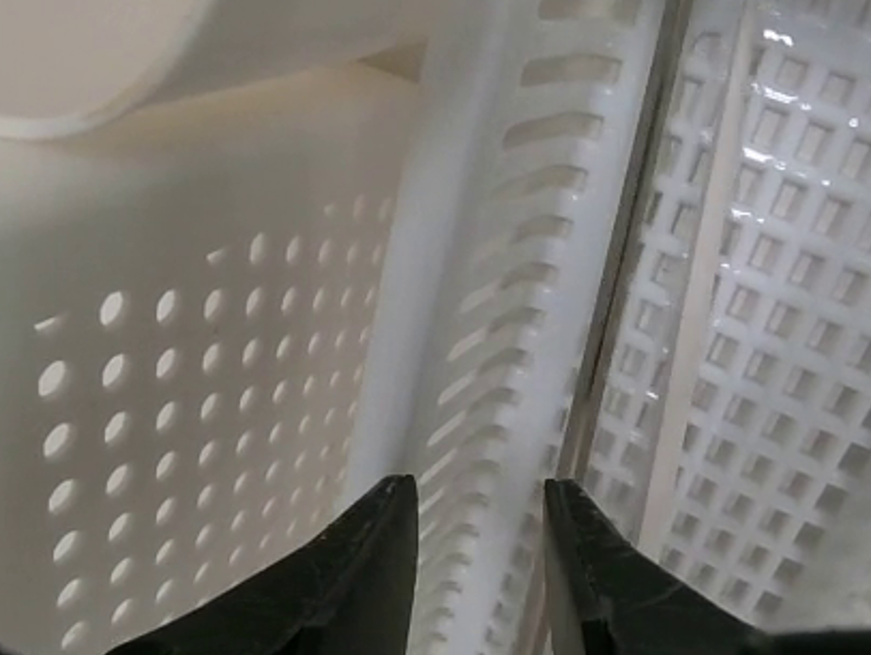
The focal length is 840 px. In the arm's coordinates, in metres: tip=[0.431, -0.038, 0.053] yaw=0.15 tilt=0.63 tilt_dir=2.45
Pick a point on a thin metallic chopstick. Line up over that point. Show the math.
Thin metallic chopstick: pixel (578, 437)
Going straight down, the gripper lands at: (538, 431)
Error right in the image ≈ 0.008 m
Error up in the image ≈ 0.000 m
Image right, in the arm's axes = (cos(yaw), sin(yaw)) = (cos(0.15), sin(0.15)) = (0.989, 0.149)
Image up, in the arm's axes = (-sin(yaw), cos(yaw)) = (-0.149, 0.989)
Move = error right · image right + error up · image up = 0.008 · (0.989, 0.149) + 0.000 · (-0.149, 0.989) = (0.008, 0.001) m
Target = tip + move = (0.431, -0.038) + (0.008, 0.001) = (0.439, -0.037) m
Length of the move = √(0.008² + 0.001²) = 0.008 m
Lined up already (within 0.02 m)? 0.008 < 0.02, so yes
